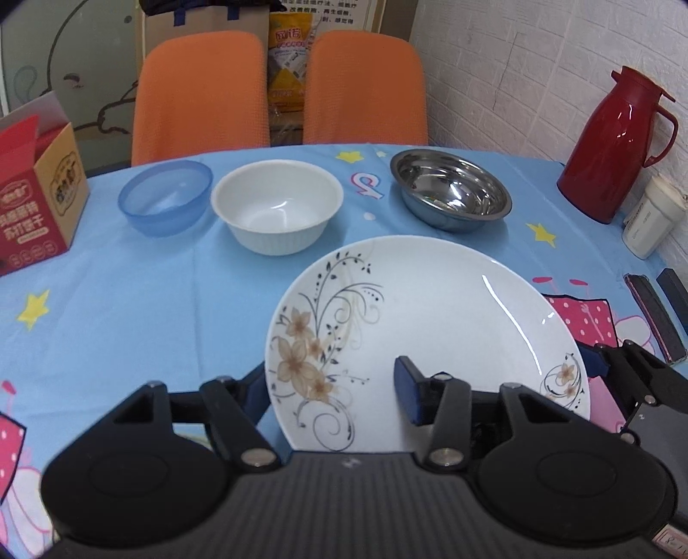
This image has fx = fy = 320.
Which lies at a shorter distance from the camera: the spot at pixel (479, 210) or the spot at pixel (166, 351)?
the spot at pixel (166, 351)
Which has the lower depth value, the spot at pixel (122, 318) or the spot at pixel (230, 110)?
the spot at pixel (122, 318)
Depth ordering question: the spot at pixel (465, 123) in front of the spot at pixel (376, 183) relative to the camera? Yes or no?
no
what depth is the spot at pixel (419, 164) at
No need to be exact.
36 cm
